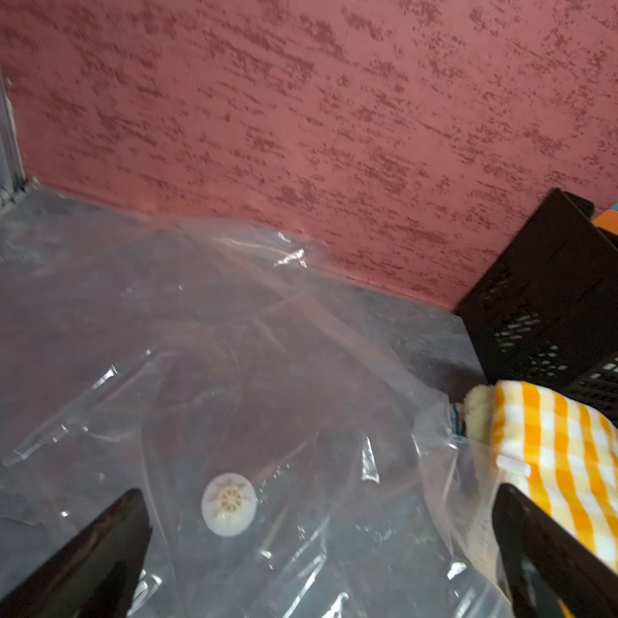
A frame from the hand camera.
1. Relative to my gripper, is the small white slider clip @ (513,464) on the left or the right?
Right
2. I want to know how far the small white slider clip @ (513,464) is from the camera.
38.2cm
